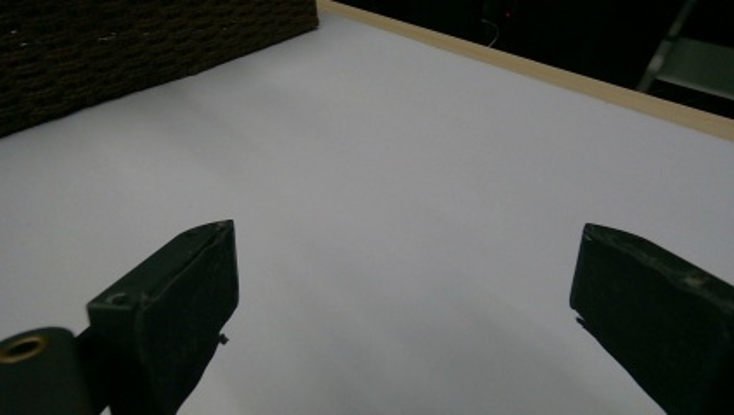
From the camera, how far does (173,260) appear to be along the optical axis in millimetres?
72

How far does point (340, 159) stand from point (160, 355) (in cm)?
24.5

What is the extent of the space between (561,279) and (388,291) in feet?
0.333

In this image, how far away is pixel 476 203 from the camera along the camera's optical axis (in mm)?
264

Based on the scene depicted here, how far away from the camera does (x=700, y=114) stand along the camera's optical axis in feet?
1.268

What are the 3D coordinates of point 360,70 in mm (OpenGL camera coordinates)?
(-6, 153, -418)

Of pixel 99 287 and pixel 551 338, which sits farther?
pixel 99 287

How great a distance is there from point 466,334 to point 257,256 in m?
0.129

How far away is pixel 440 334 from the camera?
194 mm

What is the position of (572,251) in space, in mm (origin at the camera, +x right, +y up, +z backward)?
(128, -28, -233)

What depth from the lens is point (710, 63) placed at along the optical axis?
132.9cm

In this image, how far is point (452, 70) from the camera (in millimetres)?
417

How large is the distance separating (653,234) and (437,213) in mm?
140

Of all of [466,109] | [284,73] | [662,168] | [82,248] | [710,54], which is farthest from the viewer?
[710,54]

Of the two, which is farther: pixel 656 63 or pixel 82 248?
pixel 656 63

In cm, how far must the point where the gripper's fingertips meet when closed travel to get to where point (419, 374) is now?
10.1

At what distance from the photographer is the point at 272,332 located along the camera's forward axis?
0.195 meters

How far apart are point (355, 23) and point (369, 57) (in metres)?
0.119

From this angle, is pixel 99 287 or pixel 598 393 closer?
pixel 598 393

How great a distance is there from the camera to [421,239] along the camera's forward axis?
0.789 ft

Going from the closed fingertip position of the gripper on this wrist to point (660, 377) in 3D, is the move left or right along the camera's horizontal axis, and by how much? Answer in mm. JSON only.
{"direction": "right", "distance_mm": 44}

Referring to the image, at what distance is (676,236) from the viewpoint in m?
0.241

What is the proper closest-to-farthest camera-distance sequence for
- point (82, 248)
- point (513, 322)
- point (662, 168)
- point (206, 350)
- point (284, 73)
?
1. point (206, 350)
2. point (513, 322)
3. point (82, 248)
4. point (662, 168)
5. point (284, 73)

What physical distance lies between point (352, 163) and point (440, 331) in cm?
15.0

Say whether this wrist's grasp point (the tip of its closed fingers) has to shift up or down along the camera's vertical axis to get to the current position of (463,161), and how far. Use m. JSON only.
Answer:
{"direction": "up", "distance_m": 0.043}

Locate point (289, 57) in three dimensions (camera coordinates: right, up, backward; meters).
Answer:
(-0.089, 0.175, -0.440)

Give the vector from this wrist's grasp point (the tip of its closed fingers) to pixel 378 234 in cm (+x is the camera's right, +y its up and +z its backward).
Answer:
(-0.1, -1.1, -13.1)
